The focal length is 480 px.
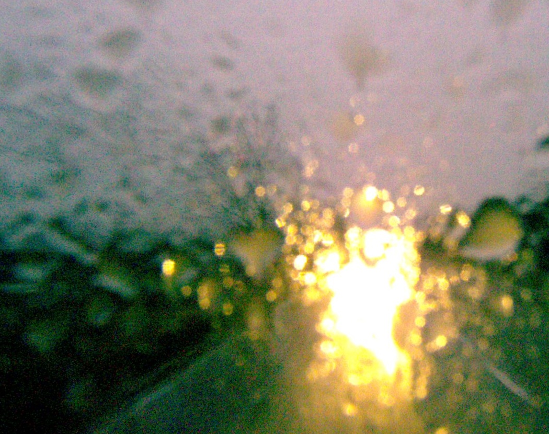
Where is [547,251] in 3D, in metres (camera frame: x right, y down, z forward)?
(14.97, 1.85, 23.70)

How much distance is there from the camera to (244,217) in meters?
26.3

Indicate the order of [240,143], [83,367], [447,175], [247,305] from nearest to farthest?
[447,175] → [83,367] → [247,305] → [240,143]

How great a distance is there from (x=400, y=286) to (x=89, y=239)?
37.8 feet

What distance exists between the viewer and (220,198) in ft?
85.3

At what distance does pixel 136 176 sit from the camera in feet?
49.0

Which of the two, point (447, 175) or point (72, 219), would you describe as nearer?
point (447, 175)

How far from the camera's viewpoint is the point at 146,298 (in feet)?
49.2

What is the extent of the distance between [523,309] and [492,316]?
141cm

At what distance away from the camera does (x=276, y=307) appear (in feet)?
46.3

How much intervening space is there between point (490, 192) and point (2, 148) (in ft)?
45.4

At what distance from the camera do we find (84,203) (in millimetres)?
15494

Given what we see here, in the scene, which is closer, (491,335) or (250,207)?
(491,335)

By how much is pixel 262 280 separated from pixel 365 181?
2425 centimetres

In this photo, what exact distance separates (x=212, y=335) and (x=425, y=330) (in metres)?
4.32

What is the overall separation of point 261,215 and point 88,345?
53.9 feet

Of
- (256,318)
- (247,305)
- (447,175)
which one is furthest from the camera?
(247,305)

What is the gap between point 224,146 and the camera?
79.5ft

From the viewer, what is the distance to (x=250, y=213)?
27032 millimetres

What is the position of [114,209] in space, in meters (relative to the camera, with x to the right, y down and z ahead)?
(-4.68, -0.17, 15.82)

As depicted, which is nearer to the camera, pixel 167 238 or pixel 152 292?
pixel 152 292

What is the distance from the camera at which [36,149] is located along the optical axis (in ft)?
48.3

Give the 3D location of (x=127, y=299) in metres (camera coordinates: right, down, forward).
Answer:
(-3.97, 2.38, 14.27)
